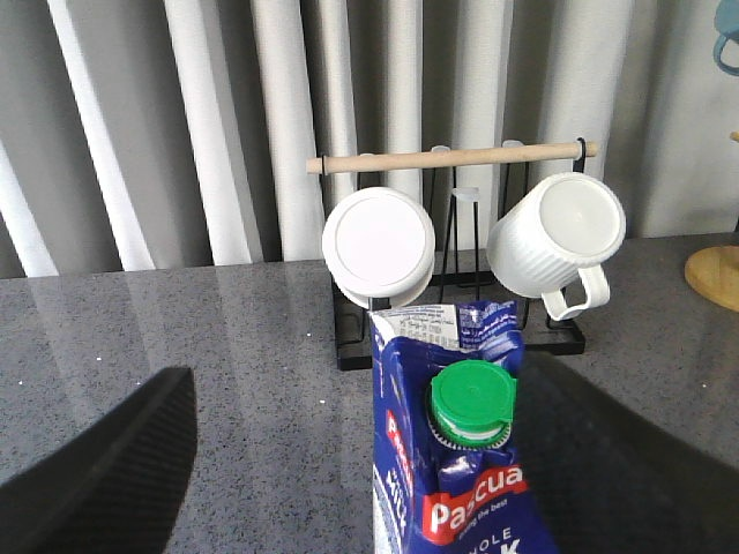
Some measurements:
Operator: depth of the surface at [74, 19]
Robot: About 52.6 centimetres from the camera.
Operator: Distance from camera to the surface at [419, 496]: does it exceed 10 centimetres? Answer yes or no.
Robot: yes
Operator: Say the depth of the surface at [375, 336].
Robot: Close to 23.6 centimetres.
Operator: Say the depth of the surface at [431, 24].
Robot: I'd estimate 57.6 centimetres.
